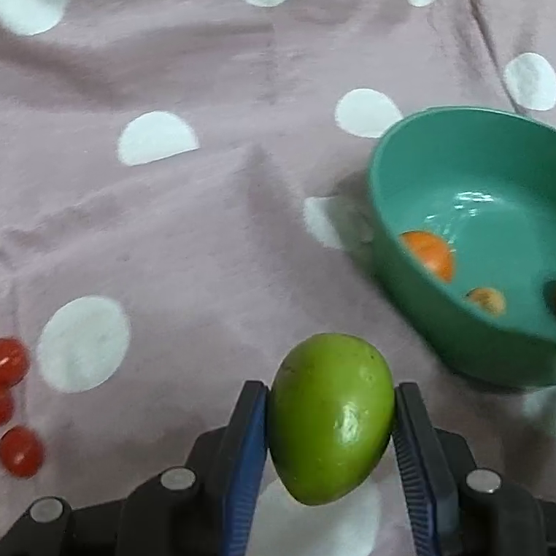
| the green fruit @ (333, 397) aperture needed | 3 centimeters |
| farthest of the pink spotted cloth and the green fruit @ (333, 397) | The pink spotted cloth |
| dist the pink spotted cloth @ (77, 107) to the green fruit @ (333, 397) | 34 centimeters |
